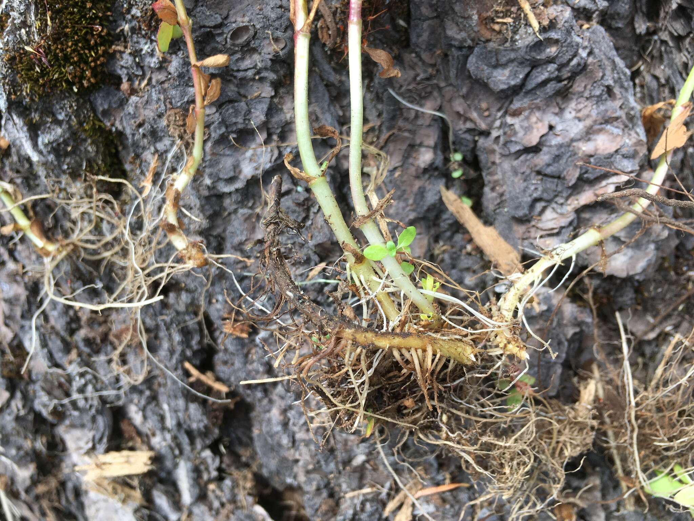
Say whether the small green sprout located at <392, 247> sits closer to the lens than the spot at <16, 206> does.
Answer: Yep.
Let me check the distance from the brown dried root located at <336, 322> to the curled dead leaf located at <329, 134>.
Answer: 7.7 centimetres.
What is the distance between the camera and the brown dried root located at <336, 322>?
Answer: 23.7 centimetres.
How far away does the withered leaf located at <654, 119> sit from the point where this was shot?
Answer: 28.9 centimetres.
The spot at <16, 206> to the withered leaf located at <654, 119>, how far?
Answer: 29.3 centimetres.
I need to know which of the curled dead leaf located at <329, 134> and the spot at <156, 400> is farther from the camera.
Answer: The spot at <156, 400>.
I want to know how far the wood chip located at <484, 235> is from the camera.
Answer: 29.4 centimetres.
